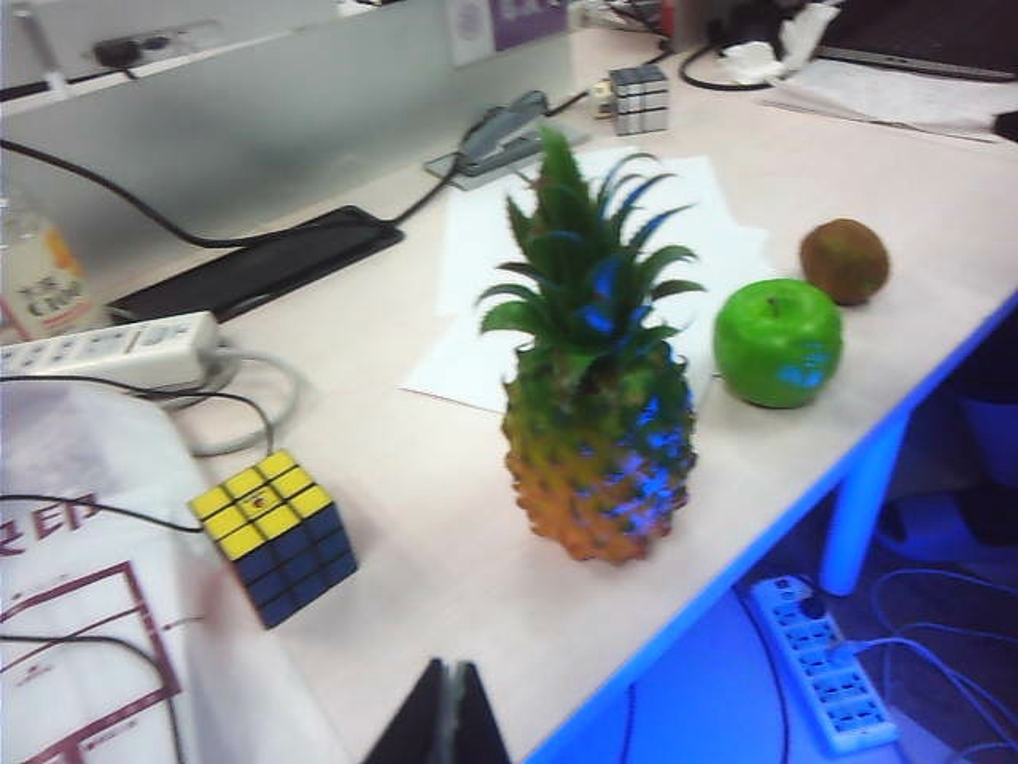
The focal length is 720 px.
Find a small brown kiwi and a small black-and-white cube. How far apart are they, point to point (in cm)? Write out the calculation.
Small brown kiwi: at (843, 263), depth ≈ 53.0 cm
Small black-and-white cube: at (640, 99), depth ≈ 83.0 cm
Difference across the image ≈ 25.8 cm
Depth difference = 83.0 − 53.0 = 30.0 cm
Distance = √(difference across the image² + depth difference²) = √(25.8² + 30.0²) = 39.6 cm
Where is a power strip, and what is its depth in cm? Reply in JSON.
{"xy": [104, 341], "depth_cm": 54.2}
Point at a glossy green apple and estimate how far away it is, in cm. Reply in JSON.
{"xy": [778, 341], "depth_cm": 43.6}
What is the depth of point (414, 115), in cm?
83.1
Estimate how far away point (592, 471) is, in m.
0.343
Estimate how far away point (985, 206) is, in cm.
64.8
